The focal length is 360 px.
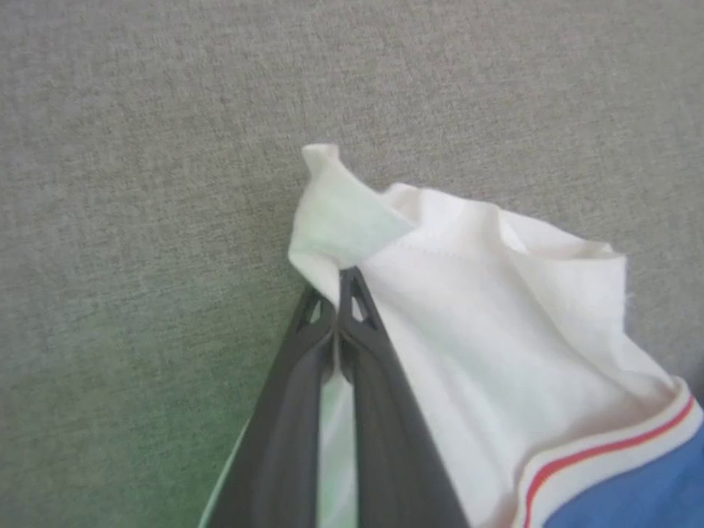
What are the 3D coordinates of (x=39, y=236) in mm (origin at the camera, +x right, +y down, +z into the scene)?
(-77, -7, 80)

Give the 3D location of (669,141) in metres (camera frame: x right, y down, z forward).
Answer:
(0.109, -0.042, 0.124)

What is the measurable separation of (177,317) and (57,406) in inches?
1.41

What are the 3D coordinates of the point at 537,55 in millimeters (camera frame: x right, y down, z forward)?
(59, -67, 113)

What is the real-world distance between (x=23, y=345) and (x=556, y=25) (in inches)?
7.13

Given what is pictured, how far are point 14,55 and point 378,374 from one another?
0.119 metres

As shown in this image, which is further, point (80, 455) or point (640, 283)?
point (640, 283)

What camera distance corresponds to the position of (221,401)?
90 mm

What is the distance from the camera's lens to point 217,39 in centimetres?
9.1

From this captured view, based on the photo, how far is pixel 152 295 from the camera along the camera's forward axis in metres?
0.086

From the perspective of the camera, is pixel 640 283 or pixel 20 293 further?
pixel 640 283

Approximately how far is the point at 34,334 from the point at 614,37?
19.7 cm

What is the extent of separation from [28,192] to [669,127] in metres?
0.197

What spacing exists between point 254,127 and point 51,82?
0.053 m

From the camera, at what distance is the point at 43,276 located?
0.080 metres

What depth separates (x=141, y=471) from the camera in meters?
0.085

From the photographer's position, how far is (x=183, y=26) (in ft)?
0.294

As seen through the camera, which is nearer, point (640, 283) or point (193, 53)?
point (193, 53)

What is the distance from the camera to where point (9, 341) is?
78mm

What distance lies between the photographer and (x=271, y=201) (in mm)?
93

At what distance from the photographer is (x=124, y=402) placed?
0.276 feet
